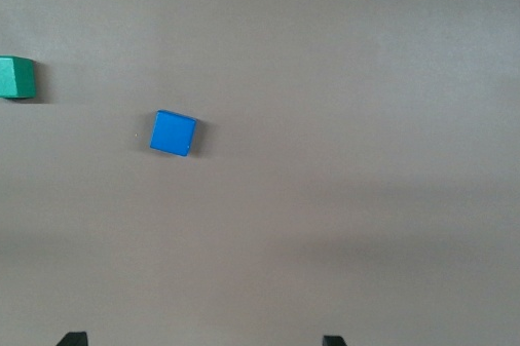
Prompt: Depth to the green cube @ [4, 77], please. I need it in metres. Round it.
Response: 0.48 m.

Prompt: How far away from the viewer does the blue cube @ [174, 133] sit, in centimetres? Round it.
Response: 51 cm.

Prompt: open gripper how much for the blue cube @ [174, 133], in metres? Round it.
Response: 0.05 m.

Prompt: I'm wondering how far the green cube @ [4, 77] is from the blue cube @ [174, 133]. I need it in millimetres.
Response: 216 mm.

